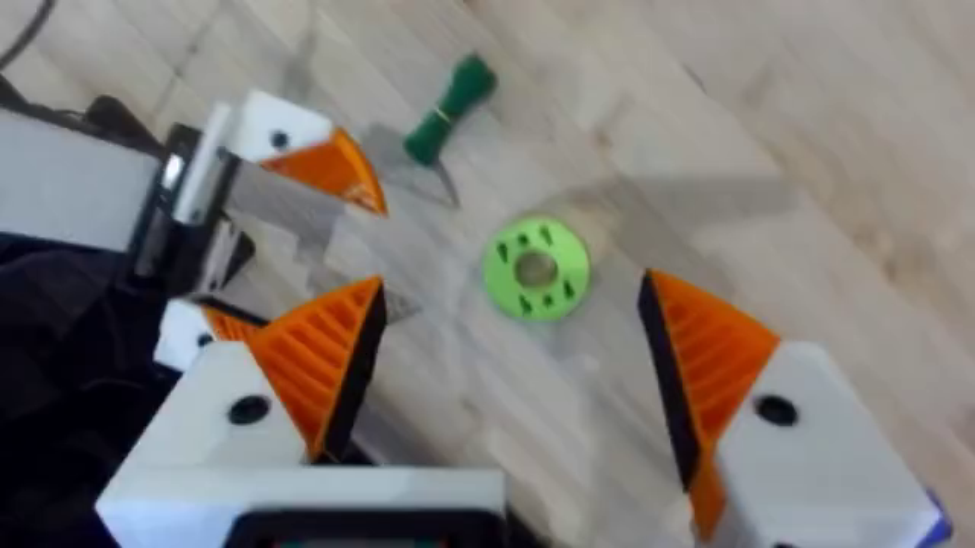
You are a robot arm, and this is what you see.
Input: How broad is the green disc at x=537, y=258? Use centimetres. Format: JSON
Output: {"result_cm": 8.8}
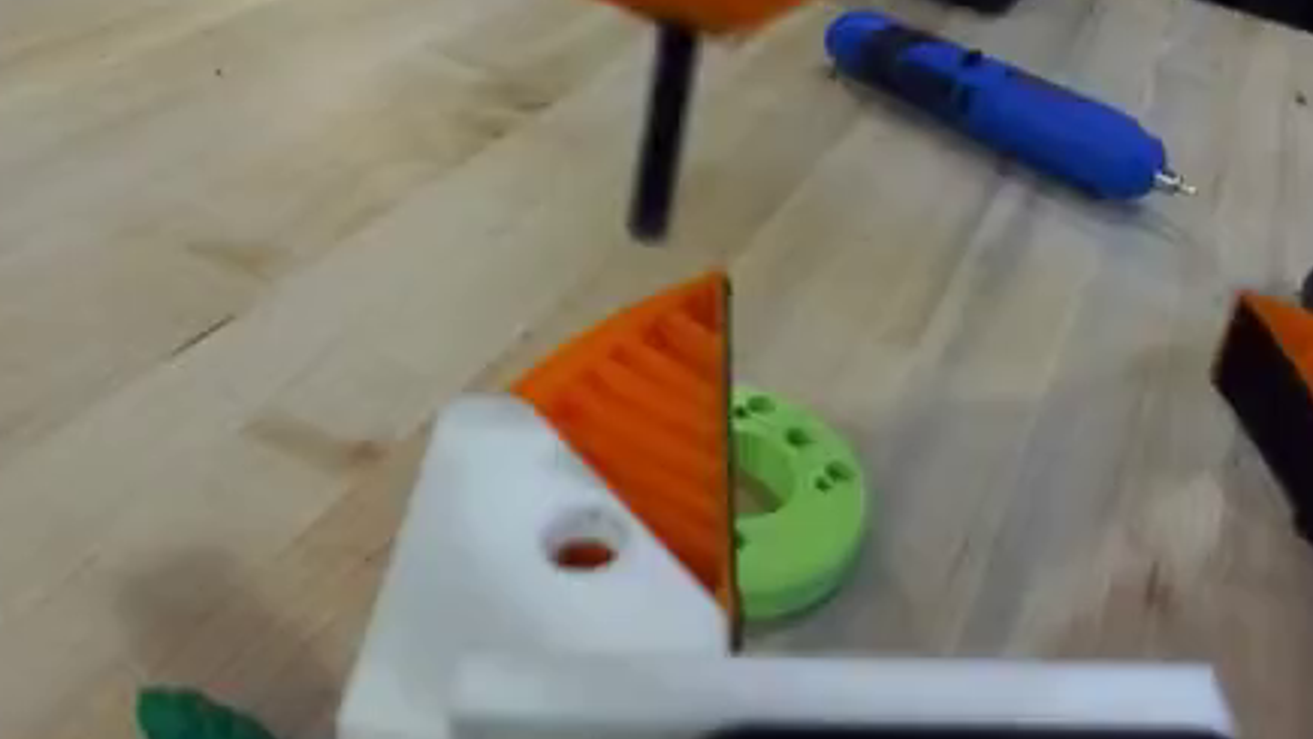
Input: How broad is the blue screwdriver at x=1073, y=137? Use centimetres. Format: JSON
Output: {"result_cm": 4.5}
